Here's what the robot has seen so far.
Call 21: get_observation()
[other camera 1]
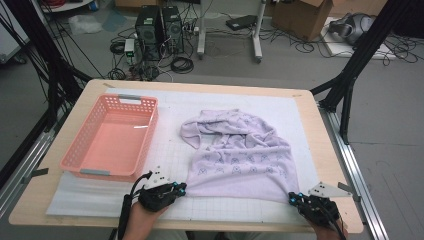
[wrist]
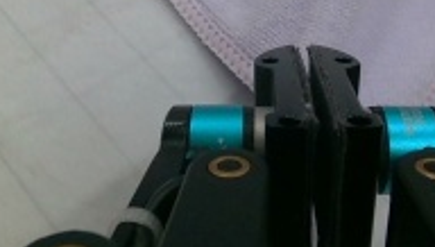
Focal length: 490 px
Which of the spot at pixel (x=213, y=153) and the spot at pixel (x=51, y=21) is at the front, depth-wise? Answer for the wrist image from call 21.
The spot at pixel (x=213, y=153).
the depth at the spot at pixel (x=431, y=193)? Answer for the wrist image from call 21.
~0.065m.
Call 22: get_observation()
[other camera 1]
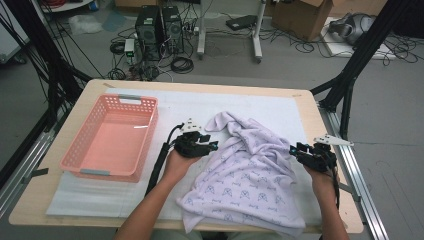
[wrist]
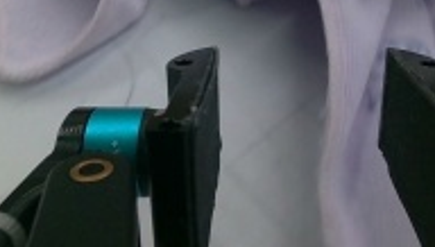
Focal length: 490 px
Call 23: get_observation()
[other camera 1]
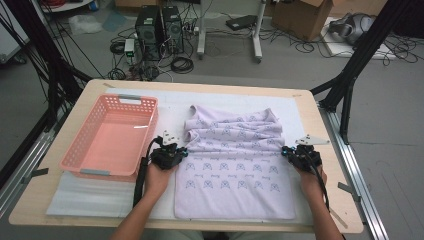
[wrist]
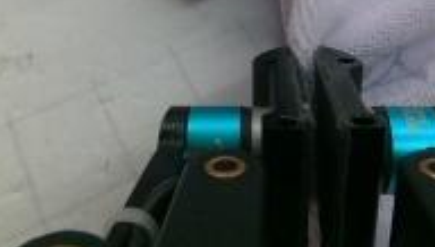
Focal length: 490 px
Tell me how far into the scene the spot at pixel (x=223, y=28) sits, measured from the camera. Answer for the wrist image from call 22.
~0.193m.
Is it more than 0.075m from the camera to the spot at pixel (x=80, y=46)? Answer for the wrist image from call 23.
Yes.
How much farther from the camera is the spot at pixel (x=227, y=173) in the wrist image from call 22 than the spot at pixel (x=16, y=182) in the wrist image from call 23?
0.051m.
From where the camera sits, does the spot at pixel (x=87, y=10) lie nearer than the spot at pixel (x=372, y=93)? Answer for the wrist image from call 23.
No.
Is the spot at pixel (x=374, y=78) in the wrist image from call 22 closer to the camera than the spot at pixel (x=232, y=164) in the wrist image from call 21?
No.
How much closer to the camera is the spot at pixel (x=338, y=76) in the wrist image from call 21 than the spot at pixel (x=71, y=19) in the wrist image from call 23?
0.036m.
